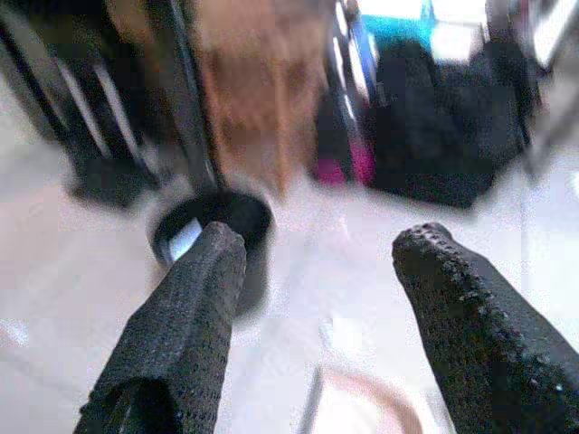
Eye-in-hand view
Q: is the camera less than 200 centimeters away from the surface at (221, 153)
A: Yes.
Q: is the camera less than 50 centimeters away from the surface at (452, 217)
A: No.
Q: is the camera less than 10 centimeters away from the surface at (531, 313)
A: Yes.
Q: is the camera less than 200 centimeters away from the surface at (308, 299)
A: Yes.
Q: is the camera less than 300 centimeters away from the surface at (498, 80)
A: Yes.
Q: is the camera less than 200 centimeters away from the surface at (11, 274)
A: Yes.
